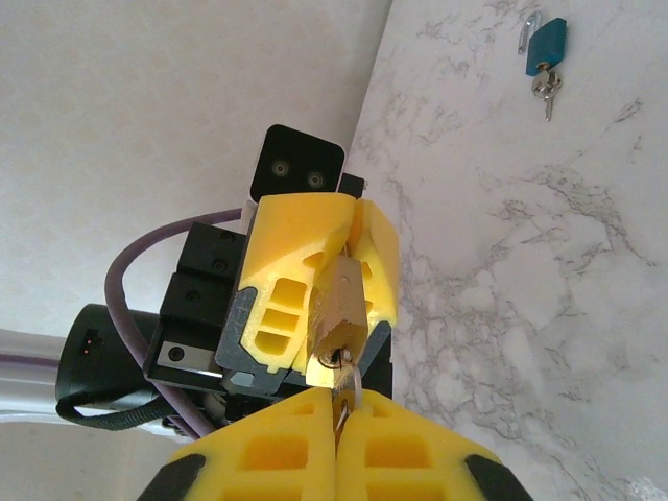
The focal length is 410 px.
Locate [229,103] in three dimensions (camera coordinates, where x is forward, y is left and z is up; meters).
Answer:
(0.639, 0.163, 0.234)

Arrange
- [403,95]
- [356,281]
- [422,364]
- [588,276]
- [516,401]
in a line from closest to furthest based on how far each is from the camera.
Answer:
[356,281]
[588,276]
[516,401]
[422,364]
[403,95]

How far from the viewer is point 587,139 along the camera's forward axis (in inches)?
8.54

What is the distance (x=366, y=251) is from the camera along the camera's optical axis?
0.114m

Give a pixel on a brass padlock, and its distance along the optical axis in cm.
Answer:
(340, 308), 9.1 cm

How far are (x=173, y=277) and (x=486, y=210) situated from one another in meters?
0.212

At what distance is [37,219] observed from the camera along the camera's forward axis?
2.046 feet

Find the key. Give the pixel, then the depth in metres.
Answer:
(349, 388), 0.086 metres

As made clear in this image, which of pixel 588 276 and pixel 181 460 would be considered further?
pixel 588 276

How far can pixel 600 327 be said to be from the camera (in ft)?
0.618

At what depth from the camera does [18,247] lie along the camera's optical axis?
62.9cm

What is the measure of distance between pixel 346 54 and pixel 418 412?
0.564m

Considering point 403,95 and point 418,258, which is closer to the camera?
point 418,258

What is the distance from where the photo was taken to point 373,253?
0.115 meters

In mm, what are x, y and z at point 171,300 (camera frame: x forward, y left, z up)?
(166, 65, -19)

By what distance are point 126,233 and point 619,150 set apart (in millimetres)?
663

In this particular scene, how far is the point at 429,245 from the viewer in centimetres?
35.0

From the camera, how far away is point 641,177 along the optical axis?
0.184 meters

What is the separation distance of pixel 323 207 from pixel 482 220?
0.201m

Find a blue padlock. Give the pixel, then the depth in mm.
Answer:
(545, 47), 247 mm
